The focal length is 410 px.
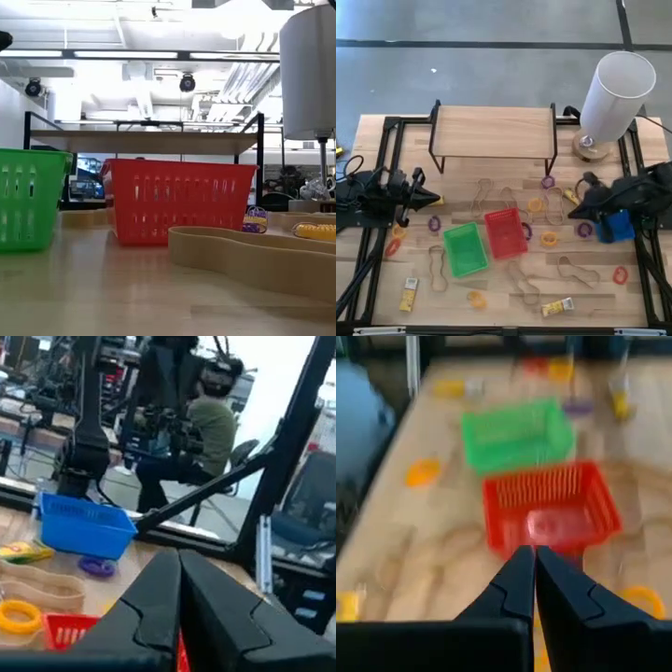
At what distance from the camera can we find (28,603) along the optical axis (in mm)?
434

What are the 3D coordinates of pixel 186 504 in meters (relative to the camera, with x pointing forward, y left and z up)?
(0.790, -0.035, 0.000)

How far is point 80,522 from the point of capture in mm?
604

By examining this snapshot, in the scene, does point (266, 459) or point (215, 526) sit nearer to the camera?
point (266, 459)

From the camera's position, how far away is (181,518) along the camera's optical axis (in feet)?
2.70

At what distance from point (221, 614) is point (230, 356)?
48.2 cm

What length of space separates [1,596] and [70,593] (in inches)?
3.38

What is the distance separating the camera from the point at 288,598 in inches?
34.95

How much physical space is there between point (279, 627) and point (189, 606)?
2.6 cm

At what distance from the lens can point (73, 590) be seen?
0.49 metres

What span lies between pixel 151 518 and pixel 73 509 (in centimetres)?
16.3

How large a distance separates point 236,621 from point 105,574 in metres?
0.53

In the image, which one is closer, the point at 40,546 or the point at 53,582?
the point at 53,582

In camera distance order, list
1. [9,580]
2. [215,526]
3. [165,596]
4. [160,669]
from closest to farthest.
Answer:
[160,669]
[165,596]
[9,580]
[215,526]

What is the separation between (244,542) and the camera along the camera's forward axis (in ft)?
2.69

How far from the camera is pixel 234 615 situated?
0.07 meters

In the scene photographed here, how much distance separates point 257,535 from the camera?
786 millimetres

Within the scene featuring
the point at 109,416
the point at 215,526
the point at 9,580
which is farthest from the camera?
the point at 215,526

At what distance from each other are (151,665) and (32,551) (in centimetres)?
54.7

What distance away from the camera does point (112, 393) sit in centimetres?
69.4

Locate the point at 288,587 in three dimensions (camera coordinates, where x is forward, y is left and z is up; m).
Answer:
(0.877, -0.255, -0.177)

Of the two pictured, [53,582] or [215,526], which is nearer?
[53,582]

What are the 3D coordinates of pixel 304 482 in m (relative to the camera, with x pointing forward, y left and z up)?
(2.726, -0.890, 0.140)
